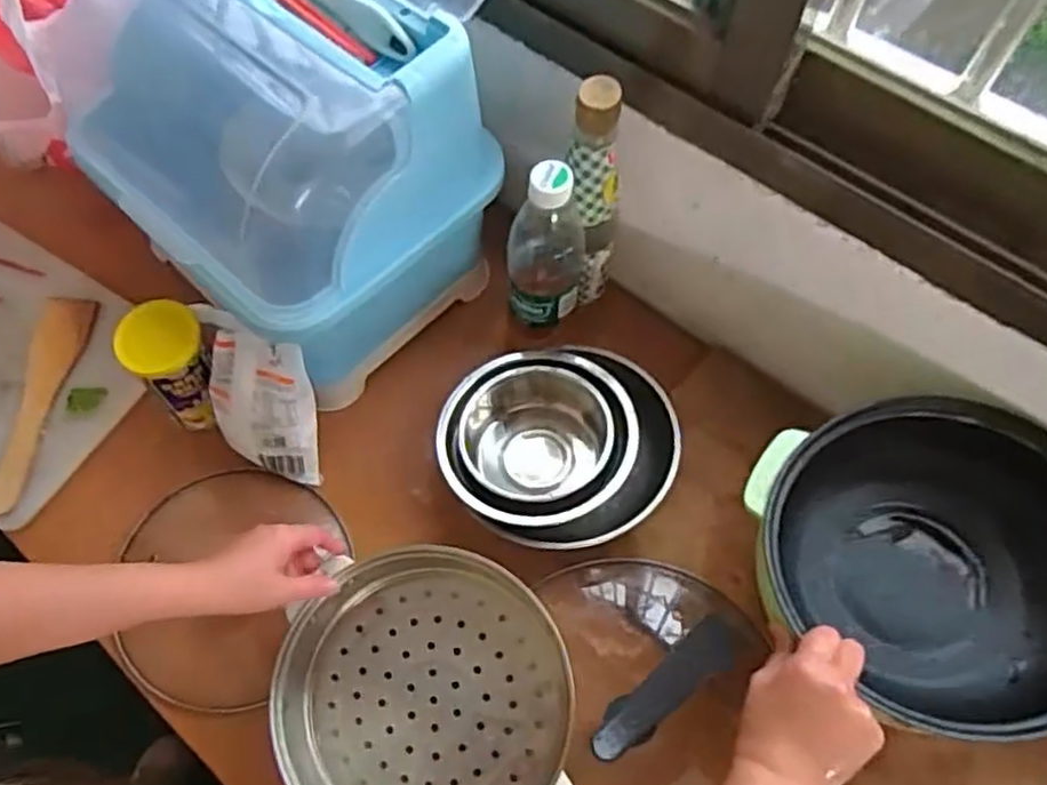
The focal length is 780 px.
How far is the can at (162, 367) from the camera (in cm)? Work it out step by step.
Opposite edges: (181, 303), (181, 425)
Actual span: about 11.5 cm
Apparent span = 425 - 303 = 122 px
Depth = focal length * actual span / apparent span = 780 * 11.5 / 122 = 73.5 cm
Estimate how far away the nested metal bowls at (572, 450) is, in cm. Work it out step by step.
Opposite edges: (434, 450), (681, 450)
Actual span: about 22.5 cm
Apparent span = 681 - 434 = 247 px
Depth = focal length * actual span / apparent span = 780 * 22.5 / 247 = 71.1 cm
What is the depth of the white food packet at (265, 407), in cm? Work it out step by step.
Opposite edges: (218, 329), (317, 487)
Actual span: about 16.9 cm
Apparent span = sqrt((317 - 218)^2 + (487 - 329)^2) = 186 px
Depth = focal length * actual span / apparent span = 780 * 16.9 / 186 = 70.9 cm
